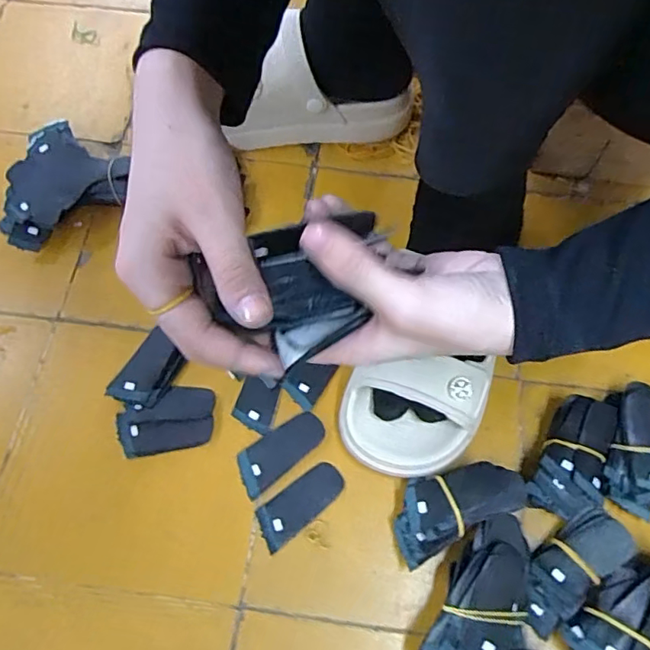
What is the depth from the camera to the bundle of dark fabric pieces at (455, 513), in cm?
39.8
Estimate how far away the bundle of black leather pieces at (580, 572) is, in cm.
38.7
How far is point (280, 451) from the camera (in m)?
0.424
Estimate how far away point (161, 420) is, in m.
0.428
